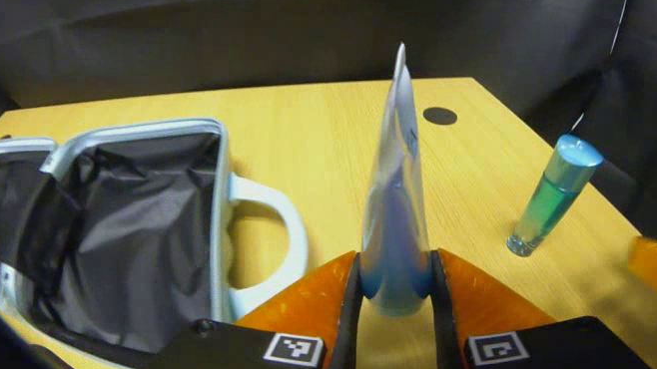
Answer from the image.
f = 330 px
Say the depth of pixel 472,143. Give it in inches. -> Approximately 15.6 inches.
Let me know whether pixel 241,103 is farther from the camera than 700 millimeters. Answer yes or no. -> No.
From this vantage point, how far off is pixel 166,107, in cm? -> 48.9 centimeters, roughly.
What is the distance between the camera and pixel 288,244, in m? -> Approximately 0.292 meters.
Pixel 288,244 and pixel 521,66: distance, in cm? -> approx 57.8 centimeters
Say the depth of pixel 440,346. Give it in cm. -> Somewhere near 8.1 centimeters.
